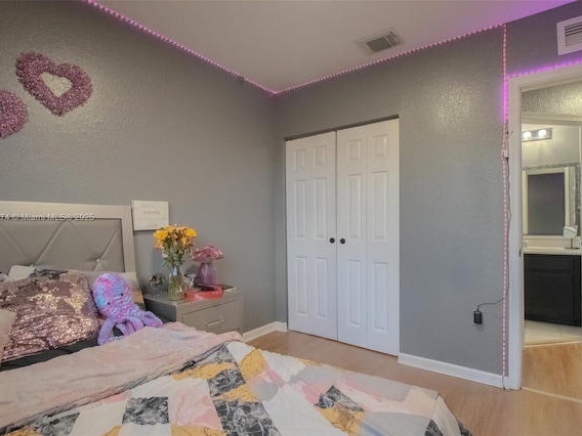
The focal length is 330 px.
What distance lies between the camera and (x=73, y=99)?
2.05 m

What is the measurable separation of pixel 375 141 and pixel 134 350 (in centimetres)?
248

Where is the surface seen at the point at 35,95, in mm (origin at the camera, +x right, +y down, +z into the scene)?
(-1475, -707, 1898)

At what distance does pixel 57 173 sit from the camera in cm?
200

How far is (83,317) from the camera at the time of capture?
1579 millimetres

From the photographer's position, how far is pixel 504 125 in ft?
7.71

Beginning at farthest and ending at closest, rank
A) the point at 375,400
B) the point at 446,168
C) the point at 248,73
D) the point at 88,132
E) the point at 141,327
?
the point at 248,73 → the point at 446,168 → the point at 88,132 → the point at 141,327 → the point at 375,400

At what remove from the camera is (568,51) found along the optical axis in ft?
7.02

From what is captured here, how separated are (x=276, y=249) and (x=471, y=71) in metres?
2.42

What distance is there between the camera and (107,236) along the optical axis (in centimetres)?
218

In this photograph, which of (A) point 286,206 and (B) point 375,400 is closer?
(B) point 375,400

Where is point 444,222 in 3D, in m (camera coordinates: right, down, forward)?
(1.21, 0.04, 2.60)

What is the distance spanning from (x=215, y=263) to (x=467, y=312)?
211 centimetres

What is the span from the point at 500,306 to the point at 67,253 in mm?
2907

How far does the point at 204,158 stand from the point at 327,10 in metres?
1.50

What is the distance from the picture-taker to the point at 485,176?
2432 mm

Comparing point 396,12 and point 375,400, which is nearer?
point 375,400

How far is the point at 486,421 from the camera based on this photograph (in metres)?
1.96

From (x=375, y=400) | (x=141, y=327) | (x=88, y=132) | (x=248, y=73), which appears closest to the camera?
(x=375, y=400)

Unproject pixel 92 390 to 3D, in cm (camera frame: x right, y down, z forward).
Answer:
(-66, 58, 110)

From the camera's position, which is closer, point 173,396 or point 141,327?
point 173,396

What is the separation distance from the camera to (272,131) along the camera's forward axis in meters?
3.62

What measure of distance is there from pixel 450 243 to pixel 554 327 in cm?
221
